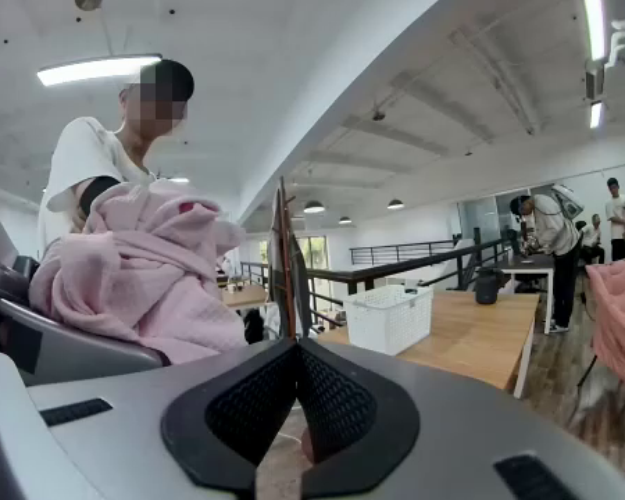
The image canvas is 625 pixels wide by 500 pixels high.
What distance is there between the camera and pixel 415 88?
266.7 centimetres

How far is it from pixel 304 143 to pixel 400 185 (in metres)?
5.875

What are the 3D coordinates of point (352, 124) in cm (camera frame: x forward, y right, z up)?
(368.3, 80.8, 244.9)

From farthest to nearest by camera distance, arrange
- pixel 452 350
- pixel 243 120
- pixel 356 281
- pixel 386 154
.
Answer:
pixel 386 154, pixel 243 120, pixel 356 281, pixel 452 350

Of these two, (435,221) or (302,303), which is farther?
(435,221)

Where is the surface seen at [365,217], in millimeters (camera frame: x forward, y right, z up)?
(7447, 1945, 1167)

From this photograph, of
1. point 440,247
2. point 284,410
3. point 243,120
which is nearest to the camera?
point 284,410

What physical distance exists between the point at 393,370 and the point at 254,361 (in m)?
0.056

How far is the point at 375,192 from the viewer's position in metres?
6.952

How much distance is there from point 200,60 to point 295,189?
13.970 feet

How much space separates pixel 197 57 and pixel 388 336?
3.221 metres

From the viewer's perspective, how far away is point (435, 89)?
2.662 meters

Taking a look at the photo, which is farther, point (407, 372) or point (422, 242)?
point (422, 242)

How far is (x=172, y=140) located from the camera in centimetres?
326.5

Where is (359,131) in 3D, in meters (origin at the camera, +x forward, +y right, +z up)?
(3.925, 0.996, 2.444)

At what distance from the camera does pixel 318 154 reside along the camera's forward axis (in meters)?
4.628

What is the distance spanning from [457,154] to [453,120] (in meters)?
2.322

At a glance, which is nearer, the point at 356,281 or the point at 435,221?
the point at 356,281

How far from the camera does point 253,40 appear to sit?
5.493 feet

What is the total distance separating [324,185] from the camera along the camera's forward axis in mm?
5748

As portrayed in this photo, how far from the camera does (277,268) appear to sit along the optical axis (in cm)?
130.8

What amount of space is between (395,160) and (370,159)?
0.851 meters

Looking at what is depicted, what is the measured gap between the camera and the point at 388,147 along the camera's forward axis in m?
4.758
